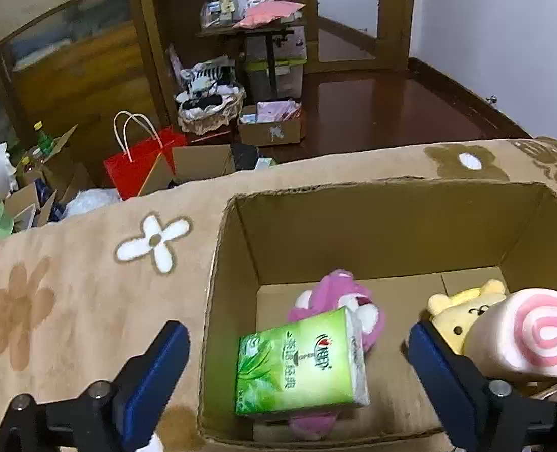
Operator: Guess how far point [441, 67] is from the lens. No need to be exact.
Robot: 158 cm
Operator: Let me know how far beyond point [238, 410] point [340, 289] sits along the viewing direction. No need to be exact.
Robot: 5 cm
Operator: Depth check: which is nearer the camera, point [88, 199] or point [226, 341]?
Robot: point [226, 341]
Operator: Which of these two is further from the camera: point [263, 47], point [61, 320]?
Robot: point [263, 47]
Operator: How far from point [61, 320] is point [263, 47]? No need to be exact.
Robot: 135 cm
